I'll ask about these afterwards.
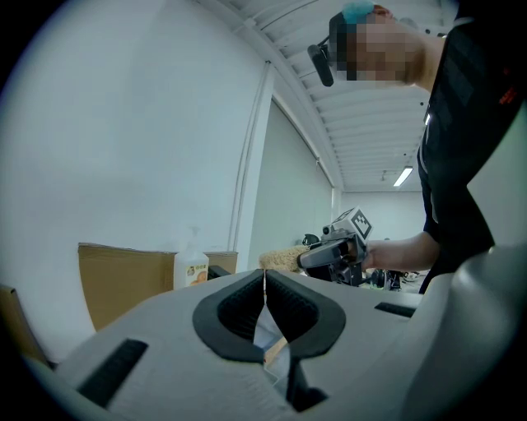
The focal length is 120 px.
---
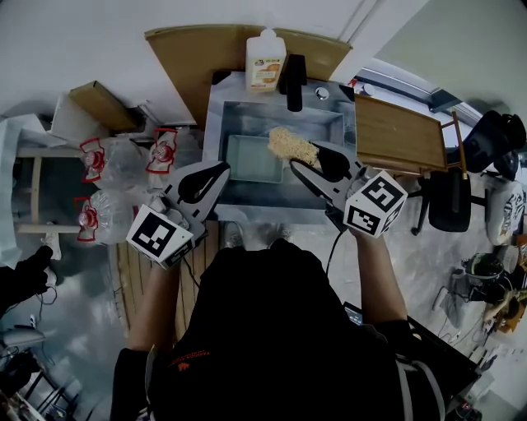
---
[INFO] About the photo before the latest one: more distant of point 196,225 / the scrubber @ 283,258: Point 196,225
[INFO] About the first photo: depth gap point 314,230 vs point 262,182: 103.4 centimetres
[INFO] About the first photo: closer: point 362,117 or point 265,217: Point 265,217
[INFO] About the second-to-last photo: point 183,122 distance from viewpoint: 40.1 centimetres
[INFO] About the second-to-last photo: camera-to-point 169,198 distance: 38.3 centimetres
